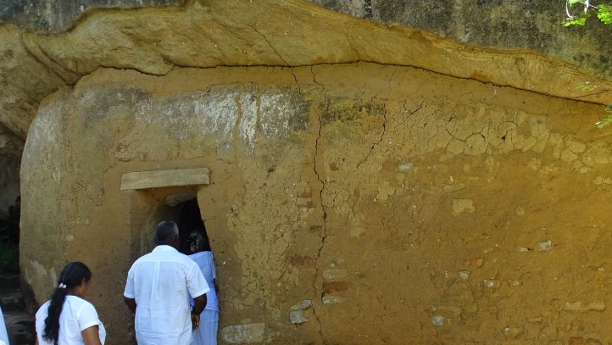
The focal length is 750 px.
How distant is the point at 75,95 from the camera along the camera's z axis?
20.4 ft

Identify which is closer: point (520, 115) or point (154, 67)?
point (520, 115)

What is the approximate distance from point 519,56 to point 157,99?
2.71m

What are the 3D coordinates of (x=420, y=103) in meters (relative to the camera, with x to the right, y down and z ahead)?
(0.76, -0.45, 5.01)

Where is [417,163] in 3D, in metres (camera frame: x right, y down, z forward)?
(0.74, -0.06, 4.97)

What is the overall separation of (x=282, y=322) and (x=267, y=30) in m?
2.01

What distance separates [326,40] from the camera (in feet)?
16.7

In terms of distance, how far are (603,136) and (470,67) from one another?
94 centimetres

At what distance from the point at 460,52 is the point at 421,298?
5.23ft

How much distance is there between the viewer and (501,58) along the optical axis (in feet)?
15.3

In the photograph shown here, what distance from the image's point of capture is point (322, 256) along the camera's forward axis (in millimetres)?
5098

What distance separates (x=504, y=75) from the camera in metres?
4.76

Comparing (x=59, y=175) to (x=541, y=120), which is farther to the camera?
(x=59, y=175)

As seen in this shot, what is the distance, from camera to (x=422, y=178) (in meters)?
4.95

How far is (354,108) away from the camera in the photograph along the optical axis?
16.9ft

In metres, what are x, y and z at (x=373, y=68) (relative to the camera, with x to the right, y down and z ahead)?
(0.46, -0.71, 5.18)

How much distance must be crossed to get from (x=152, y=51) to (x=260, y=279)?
191cm

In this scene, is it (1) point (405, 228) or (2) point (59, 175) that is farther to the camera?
(2) point (59, 175)

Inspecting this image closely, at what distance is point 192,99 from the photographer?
565 cm

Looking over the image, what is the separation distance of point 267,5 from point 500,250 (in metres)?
2.19

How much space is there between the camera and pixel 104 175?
5.83 metres
